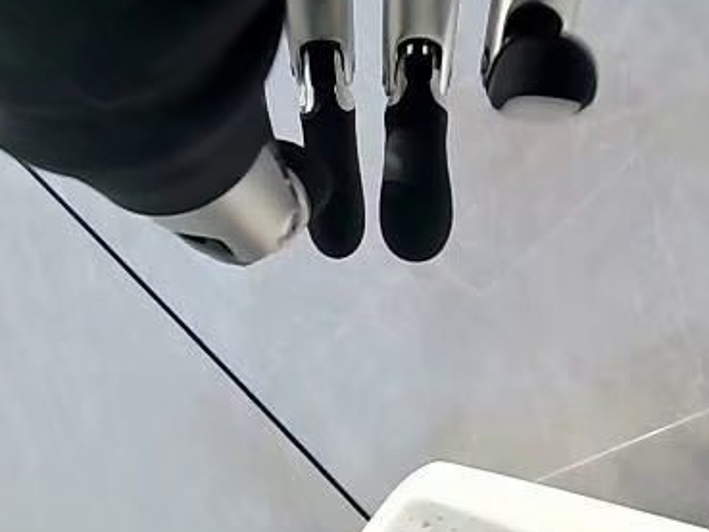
- So how far away from us is the spot at (79, 296) in this picture (cm)? Format: JSON
- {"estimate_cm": 49.8}
- How far into the scene is the spot at (341, 444), counting from the camera (cm)? Format: JSON
- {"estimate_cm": 49.5}
- Find the depth of the spot at (650, 342). Measure in cm. Format: JSON
- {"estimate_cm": 36.0}
- From the camera, how far is the spot at (644, 459) (cm)? Format: JSON
- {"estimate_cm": 39.0}
- Find out if the spot at (296, 531) is farther than 81 cm from the camera
Format: JSON
- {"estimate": false}
- the camera and the spot at (37, 417) less than 100 cm apart? Format: JSON
- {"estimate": true}
